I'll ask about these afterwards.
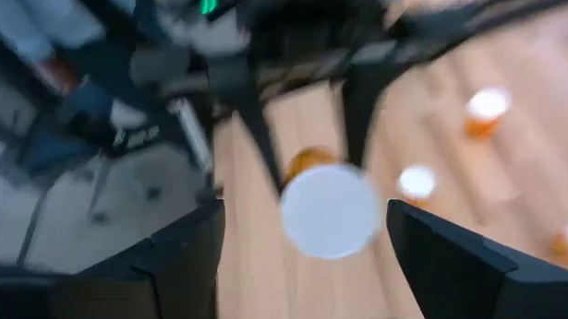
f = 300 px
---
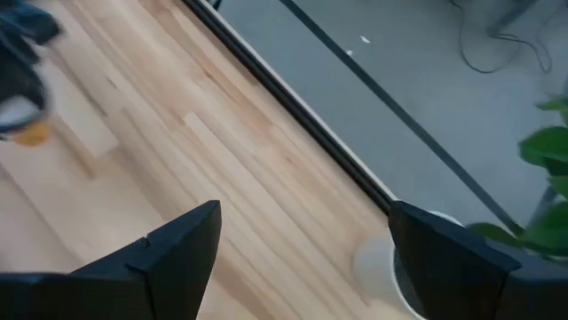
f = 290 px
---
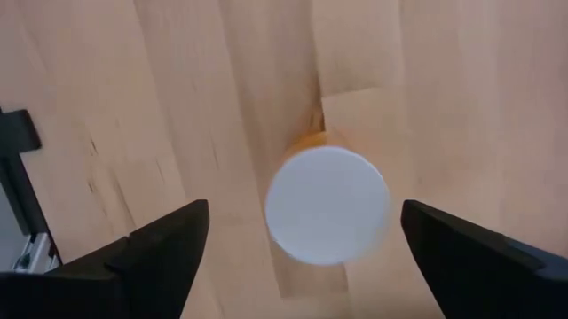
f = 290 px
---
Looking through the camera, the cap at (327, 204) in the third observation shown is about 3.7 inches away.
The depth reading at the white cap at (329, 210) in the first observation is 5.5 inches.
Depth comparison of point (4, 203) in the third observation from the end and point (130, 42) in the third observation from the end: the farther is point (4, 203) in the third observation from the end.
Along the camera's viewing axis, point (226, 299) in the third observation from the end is 18.7 inches out.
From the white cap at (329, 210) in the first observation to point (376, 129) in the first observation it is 16.9 inches.
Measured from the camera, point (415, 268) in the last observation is 6.8 inches away.
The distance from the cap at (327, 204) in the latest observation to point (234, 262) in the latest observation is 4.3 inches.
